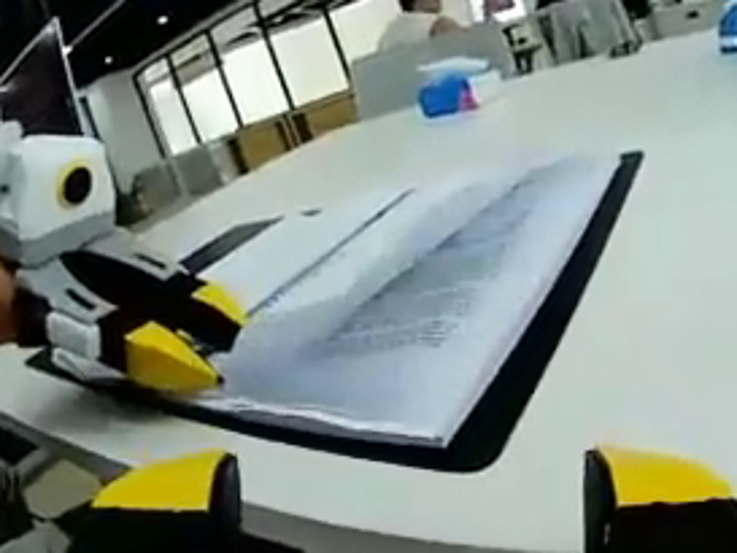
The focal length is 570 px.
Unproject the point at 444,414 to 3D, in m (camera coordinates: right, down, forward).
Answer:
(0.025, 0.047, 0.187)

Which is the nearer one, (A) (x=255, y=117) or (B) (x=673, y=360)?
(B) (x=673, y=360)

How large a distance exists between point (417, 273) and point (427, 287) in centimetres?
2.5

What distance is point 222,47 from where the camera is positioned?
540.7 centimetres

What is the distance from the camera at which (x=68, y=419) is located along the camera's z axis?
32.0cm

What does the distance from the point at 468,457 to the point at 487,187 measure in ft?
0.92

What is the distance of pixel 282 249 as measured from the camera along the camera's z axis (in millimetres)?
486

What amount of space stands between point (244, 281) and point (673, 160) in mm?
329

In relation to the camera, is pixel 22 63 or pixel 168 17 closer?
pixel 22 63

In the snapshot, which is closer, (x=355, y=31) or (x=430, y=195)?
(x=430, y=195)

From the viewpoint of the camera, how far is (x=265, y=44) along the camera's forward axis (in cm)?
540.5

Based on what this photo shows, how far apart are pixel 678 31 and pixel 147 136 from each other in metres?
5.11

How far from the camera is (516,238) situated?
1.006ft

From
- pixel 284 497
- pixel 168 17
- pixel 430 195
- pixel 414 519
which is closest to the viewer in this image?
pixel 414 519

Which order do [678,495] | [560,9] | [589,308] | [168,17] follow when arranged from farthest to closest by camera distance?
[168,17]
[560,9]
[589,308]
[678,495]

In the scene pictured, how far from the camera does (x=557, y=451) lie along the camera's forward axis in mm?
161

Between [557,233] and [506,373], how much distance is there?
114mm

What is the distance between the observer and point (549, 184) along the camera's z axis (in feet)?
1.22

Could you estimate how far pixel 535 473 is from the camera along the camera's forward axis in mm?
157

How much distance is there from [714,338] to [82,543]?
19.2 cm

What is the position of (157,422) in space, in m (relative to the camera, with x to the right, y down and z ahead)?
(-0.111, 0.078, 0.279)

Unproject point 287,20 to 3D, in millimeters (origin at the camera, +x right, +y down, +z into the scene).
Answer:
(-864, -2594, 5339)

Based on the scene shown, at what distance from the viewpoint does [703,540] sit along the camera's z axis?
67mm
